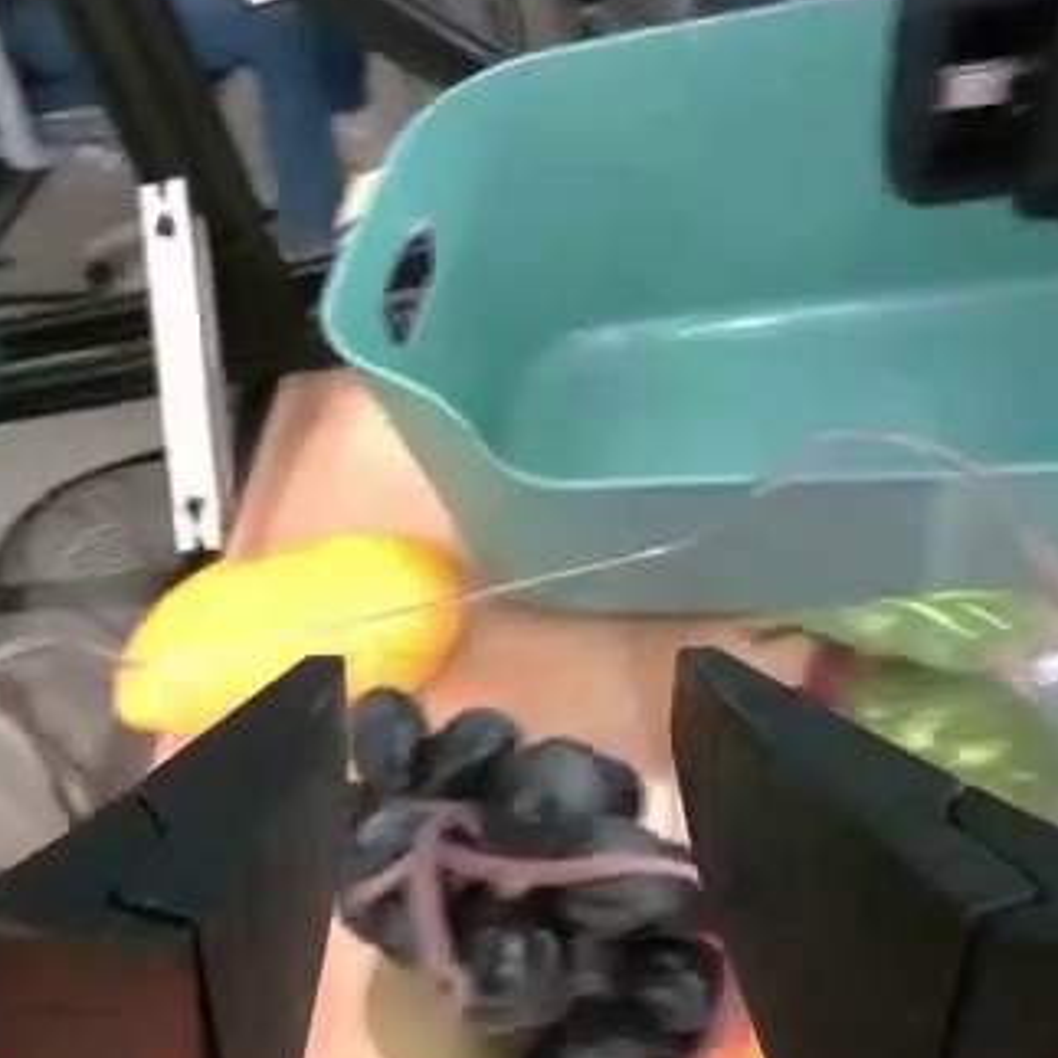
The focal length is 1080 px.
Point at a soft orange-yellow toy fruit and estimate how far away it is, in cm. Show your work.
Position in the image: (352, 597)
Endpoints: (120, 667), (456, 595)
Apparent span = √((456 − 120)² + (667 − 595)²) = 344 px
True span ≈ 11.0 cm
Depth = focal length × true span ÷ apparent span = 1080 × 11.0 ÷ 344 = 34.5 cm
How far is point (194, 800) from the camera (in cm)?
7.3
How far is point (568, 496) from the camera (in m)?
0.292
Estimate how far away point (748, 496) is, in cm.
27.7
